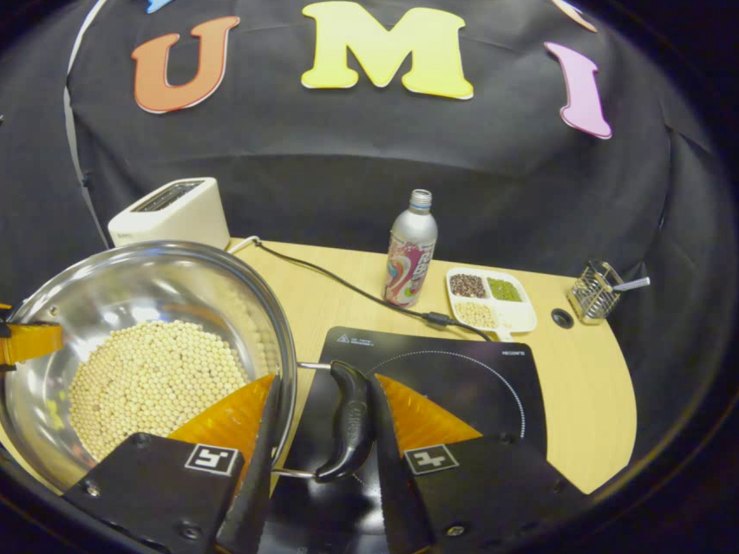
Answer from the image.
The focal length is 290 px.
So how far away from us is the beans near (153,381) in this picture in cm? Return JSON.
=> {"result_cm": 15.9}
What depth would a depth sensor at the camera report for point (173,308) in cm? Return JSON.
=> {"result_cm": 21.0}
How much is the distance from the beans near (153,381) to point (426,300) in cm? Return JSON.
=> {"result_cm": 41.1}
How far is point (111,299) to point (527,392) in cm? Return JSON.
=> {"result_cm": 47.4}
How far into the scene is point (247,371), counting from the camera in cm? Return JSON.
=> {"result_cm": 18.7}
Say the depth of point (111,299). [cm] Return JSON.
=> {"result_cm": 18.4}
